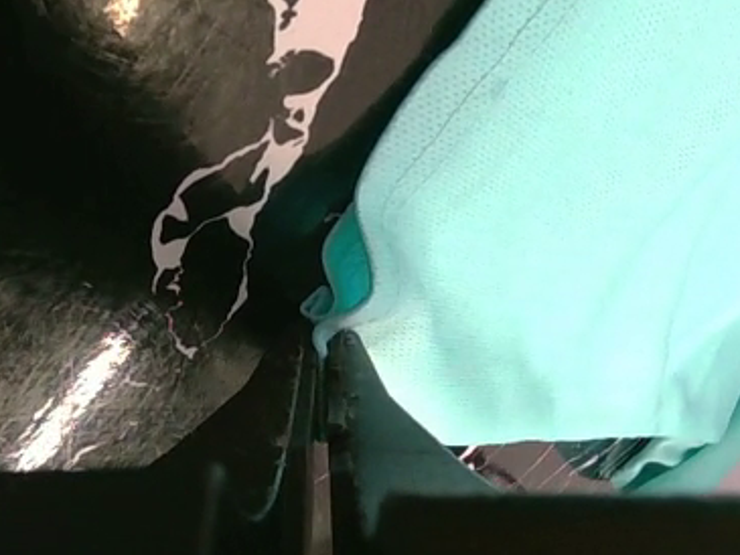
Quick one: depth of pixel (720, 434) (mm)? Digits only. 449
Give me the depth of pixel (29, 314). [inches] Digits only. 4.1
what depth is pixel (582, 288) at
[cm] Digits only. 21.3
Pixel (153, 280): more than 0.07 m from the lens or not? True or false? True
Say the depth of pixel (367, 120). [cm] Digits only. 11.9
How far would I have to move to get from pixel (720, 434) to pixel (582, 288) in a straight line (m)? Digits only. 0.286
